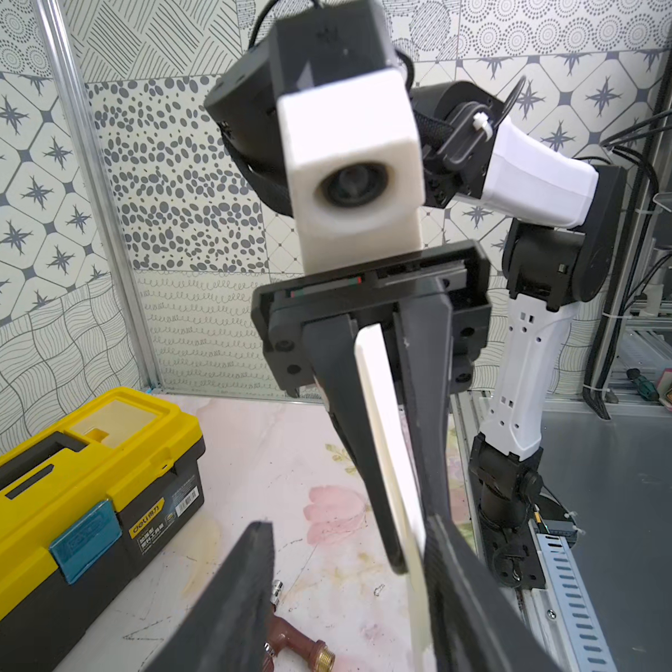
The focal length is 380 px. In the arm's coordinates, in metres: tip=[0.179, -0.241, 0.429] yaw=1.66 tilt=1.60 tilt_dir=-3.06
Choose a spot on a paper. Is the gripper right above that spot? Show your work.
Paper: at (387, 418)
Going straight down, the gripper lands: below the image
Offset right in the image ≈ 0.013 m
Offset up in the image ≈ 0.032 m
Image right, in the arm's axes = (cos(yaw), sin(yaw)) = (cos(1.66), sin(1.66)) = (-0.089, 0.996)
Image up, in the arm's axes = (-sin(yaw), cos(yaw)) = (-0.996, -0.089)
Move = offset right × image right + offset up × image up = 0.013 × (-0.089, 0.996) + 0.032 × (-0.996, -0.089) = (-0.033, 0.010) m
Goal = tip + move = (0.179, -0.241) + (-0.033, 0.010) = (0.146, -0.231) m
Length of the move = √((-0.033)² + 0.010²) = 0.034 m
Lined up (within 0.02 m)? 0.034 ≥ 0.02, so no
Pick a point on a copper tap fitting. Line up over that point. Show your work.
Copper tap fitting: at (301, 647)
Going straight down, the gripper lands: below the image
Offset right in the image ≈ -0.090 m
Offset up in the image ≈ 0.176 m
Image right, in the arm's axes = (cos(yaw), sin(yaw)) = (cos(1.66), sin(1.66)) = (-0.089, 0.996)
Image up, in the arm's axes = (-sin(yaw), cos(yaw)) = (-0.996, -0.089)
Move = offset right × image right + offset up × image up = -0.090 × (-0.089, 0.996) + 0.176 × (-0.996, -0.089) = (-0.167, -0.105) m
Goal = tip + move = (0.179, -0.241) + (-0.167, -0.105) = (0.012, -0.346) m
Length of the move = √((-0.167)² + (-0.105)²) = 0.197 m
Lined up already (within 0.02 m)? 0.197 ≥ 0.02, so no
